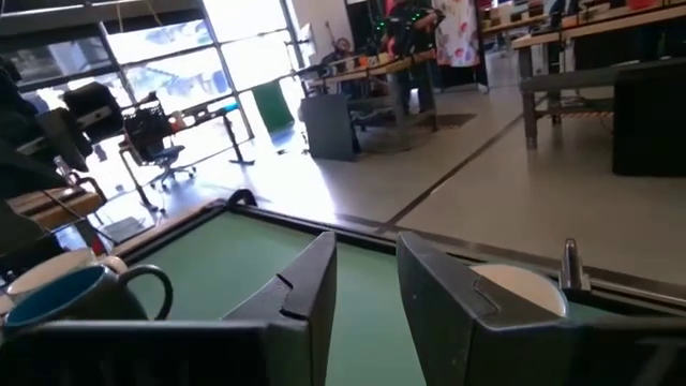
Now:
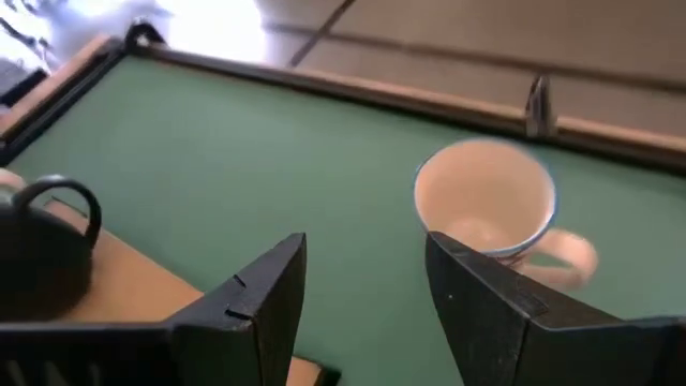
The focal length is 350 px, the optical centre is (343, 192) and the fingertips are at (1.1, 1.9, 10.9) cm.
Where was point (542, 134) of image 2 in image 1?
[575, 287]
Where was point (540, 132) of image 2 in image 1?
[573, 285]
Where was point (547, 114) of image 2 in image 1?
[576, 267]
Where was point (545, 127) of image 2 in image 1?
[576, 280]
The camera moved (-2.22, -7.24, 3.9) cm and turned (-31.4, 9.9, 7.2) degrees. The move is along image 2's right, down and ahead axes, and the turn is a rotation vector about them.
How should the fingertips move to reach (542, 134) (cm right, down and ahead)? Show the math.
In image 1: (575, 287)
Lens distortion: small
Corrected for the turn = (575, 287) rotated by (31.4, -9.9, -7.2) degrees = (497, 66)
Disparity in y = 66 − 134 = -68 px
Pixels from centre = 66 − 192 = -126 px
Depth = (focal length × move down − pixels from centre × move ahead) / disparity = (350 × (-7.24) − (-126) × 3.9) / (-68) = (-2534 − (-491.4)) / (-68) = -2042.6 / (-68) = 30.0 cm
Right of the camera ≈ 17.3 cm
Down from the camera ≈ -5.0 cm
From the fingertips = (right, down, depth) − fingertips = (17.3, -5.0, 30.0) − (1.1, 1.9, 10.9) = (16.2, -6.9, 19.1) cm
Between the fingers? no
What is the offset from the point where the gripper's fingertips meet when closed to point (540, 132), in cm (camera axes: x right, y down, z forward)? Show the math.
In image 1: (573, 285)
Lens distortion: small
Corrected for the turn = (573, 285) rotated by (31.4, -9.9, -7.2) degrees = (496, 64)
Disparity in y = 64 − 132 = -68 px
Pixels from centre = 64 − 192 = -128 px
Depth = (focal length × move down − pixels from centre × move ahead) / disparity = (350 × (-7.24) − (-128) × 3.9) / (-68) = (-2534 − (-499.2)) / (-68) = -2034.8 / (-68) = 29.9 cm
Right of the camera ≈ 17.0 cm
Down from the camera ≈ -5.2 cm
From the fingertips = (right, down, depth) − fingertips = (17.0, -5.2, 29.9) − (1.1, 1.9, 10.9) = (15.9, -7.1, 19.0) cm
Between the fingers? no
